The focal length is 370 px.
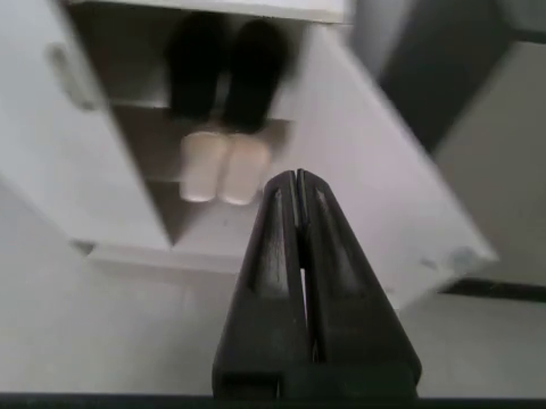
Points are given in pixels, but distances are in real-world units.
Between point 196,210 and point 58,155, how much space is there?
17.42 inches

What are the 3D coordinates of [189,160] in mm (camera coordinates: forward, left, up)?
(822, 185, 97)

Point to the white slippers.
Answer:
[224, 168]

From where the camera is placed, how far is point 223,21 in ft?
2.025

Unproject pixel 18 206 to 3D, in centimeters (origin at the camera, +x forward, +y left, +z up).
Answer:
(113.5, 78.7, -0.5)

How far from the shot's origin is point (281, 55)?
1.979ft

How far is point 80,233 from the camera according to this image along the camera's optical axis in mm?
949

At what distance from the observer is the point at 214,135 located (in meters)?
0.832

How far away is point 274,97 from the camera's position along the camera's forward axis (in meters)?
0.615

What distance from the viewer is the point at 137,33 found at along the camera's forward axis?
24.70 inches

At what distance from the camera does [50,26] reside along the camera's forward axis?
0.408 metres

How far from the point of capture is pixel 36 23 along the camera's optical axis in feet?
1.343
